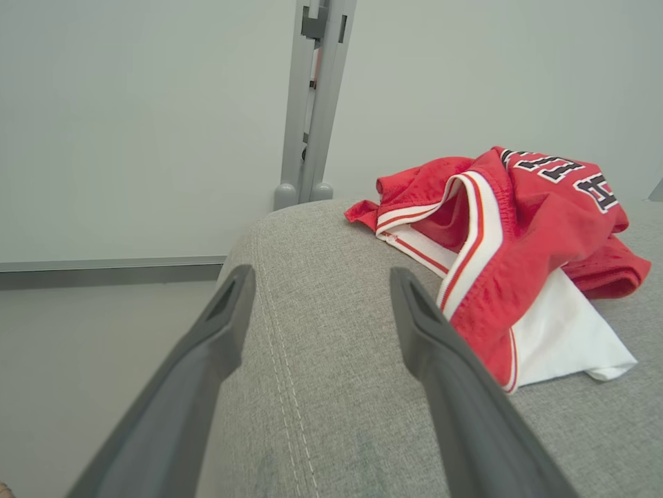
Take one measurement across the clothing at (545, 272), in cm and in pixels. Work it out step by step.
True span ≈ 18.5 cm
Opposite edges: (440, 158), (631, 365)
Span in pixels = √((631 - 440)² + (365 - 158)²) = 282 px
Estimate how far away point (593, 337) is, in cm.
18.8
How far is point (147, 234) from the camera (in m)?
0.598
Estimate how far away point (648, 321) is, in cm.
21.7
